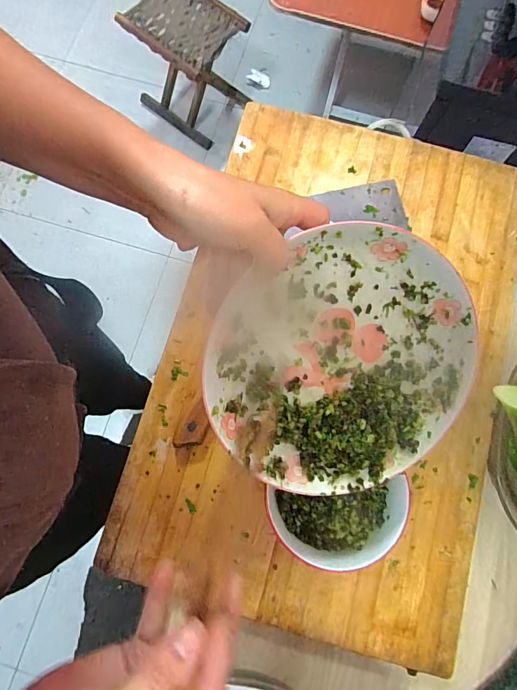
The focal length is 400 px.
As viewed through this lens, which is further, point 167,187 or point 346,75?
point 346,75

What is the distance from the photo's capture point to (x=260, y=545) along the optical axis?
40.2 centimetres

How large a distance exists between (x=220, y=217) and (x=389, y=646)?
16.76 inches

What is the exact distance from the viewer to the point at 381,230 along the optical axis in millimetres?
259

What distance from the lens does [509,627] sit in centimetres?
40.3

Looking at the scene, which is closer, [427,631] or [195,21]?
[427,631]

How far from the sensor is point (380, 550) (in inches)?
13.72

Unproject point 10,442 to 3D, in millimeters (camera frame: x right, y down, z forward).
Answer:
(-97, 38, 157)

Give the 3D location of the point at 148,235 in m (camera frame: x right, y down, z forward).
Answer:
(-0.346, -0.342, 1.264)

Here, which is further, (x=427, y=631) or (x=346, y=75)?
(x=346, y=75)

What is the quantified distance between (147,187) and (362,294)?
16.5 centimetres

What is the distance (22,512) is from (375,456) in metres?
0.24

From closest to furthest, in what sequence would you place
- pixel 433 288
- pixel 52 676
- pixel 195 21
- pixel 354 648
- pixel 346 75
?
pixel 52 676 < pixel 433 288 < pixel 354 648 < pixel 195 21 < pixel 346 75

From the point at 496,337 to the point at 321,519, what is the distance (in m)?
0.28

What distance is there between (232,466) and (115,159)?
309 mm

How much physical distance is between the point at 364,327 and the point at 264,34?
1.48 meters

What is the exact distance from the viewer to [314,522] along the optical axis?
0.36 meters

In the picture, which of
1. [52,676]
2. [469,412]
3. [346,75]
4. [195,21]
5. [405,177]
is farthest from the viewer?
[346,75]

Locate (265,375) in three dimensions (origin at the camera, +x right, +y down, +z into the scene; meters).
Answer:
(0.006, 0.023, 0.302)

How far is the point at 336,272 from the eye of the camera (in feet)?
0.94

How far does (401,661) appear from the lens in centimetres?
38.6

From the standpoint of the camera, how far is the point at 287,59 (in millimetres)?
1413

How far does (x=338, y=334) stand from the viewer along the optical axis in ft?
0.99
